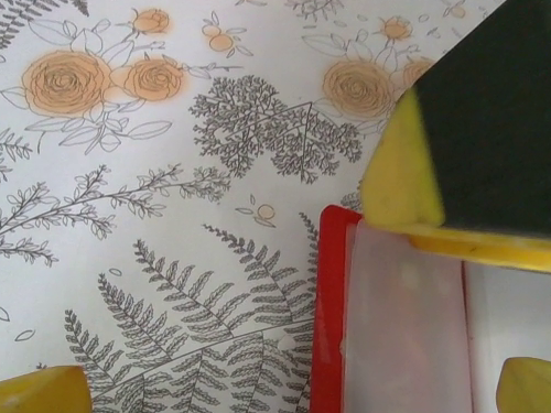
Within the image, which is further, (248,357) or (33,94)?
(33,94)

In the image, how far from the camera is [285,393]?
0.161 metres

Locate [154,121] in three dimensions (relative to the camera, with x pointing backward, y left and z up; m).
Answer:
(-0.208, 0.058, 0.040)

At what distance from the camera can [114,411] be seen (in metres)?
0.152

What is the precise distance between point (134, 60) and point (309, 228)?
12.5cm

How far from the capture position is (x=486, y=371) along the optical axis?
16.5cm

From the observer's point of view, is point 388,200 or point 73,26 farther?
point 73,26

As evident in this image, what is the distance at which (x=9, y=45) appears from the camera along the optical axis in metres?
0.217

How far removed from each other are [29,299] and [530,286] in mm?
209

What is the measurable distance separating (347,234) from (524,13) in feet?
0.342

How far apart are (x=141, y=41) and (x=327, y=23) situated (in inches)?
4.12

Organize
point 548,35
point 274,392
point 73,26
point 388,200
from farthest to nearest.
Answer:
point 73,26 → point 274,392 → point 388,200 → point 548,35

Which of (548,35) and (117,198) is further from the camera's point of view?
(117,198)

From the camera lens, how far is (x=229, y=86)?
0.732 feet

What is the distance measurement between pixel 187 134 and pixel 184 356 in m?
0.102

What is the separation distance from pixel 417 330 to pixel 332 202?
6.8cm

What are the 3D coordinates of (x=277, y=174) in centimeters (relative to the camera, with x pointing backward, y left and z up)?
(-20.3, -0.1, 1.5)

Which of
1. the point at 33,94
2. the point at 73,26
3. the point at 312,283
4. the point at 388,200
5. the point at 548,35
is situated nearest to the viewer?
the point at 548,35

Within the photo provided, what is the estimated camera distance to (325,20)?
25.3 centimetres

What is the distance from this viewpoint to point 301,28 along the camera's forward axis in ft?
0.812

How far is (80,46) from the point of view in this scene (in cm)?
22.3

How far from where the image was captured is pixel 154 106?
21.2 cm

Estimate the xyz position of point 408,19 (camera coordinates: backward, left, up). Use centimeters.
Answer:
(-26.2, -8.0, 11.3)
